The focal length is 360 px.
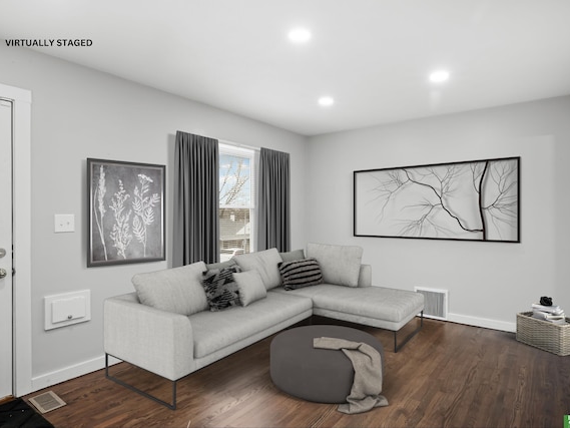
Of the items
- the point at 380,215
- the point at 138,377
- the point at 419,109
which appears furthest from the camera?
the point at 380,215

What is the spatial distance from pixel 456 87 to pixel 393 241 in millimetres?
2157

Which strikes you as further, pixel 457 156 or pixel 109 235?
pixel 457 156

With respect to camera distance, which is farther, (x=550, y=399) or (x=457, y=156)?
(x=457, y=156)

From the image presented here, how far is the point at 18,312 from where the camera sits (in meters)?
2.68

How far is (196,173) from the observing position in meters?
3.93

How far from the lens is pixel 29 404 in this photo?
2539 millimetres

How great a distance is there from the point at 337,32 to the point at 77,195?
2.43 m

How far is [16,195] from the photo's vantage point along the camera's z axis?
268cm

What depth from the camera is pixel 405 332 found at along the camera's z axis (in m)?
3.98

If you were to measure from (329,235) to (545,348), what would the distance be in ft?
9.81

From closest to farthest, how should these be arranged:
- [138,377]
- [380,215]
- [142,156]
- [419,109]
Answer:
[138,377]
[142,156]
[419,109]
[380,215]

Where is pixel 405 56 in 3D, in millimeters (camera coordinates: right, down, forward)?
(960, -1254, 2826)

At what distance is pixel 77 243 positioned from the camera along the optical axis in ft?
9.90

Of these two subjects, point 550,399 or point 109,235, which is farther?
point 109,235

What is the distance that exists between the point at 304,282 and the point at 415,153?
226cm

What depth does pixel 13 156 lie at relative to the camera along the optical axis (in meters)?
2.67

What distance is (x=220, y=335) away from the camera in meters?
2.66

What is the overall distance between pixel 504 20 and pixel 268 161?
3201mm

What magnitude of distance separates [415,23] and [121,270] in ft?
10.2

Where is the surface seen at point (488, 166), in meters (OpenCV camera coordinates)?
(2.39, -0.55, 4.14)

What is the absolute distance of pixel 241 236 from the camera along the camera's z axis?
15.6 feet

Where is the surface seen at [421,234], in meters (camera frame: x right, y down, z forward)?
(1.79, 0.26, 4.64)
